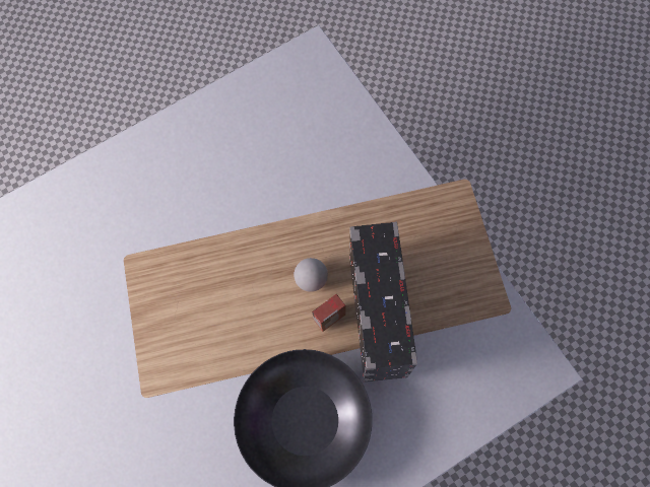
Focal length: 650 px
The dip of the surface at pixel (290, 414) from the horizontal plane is 0 deg.
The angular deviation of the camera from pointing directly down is 19 deg.
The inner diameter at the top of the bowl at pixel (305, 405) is 20.7 centimeters.
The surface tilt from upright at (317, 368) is 54 deg.
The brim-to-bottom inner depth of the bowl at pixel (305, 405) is 5.3 centimeters.
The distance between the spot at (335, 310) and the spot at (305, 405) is 16.2 centimeters.
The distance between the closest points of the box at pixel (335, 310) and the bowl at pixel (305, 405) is 4.0 centimeters.
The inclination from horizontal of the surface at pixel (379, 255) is 0 deg.
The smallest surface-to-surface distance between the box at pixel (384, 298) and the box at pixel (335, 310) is 1.7 centimeters.
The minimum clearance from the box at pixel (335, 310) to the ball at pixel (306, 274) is 3.2 centimeters.
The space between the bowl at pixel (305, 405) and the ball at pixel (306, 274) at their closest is 10.3 centimeters.
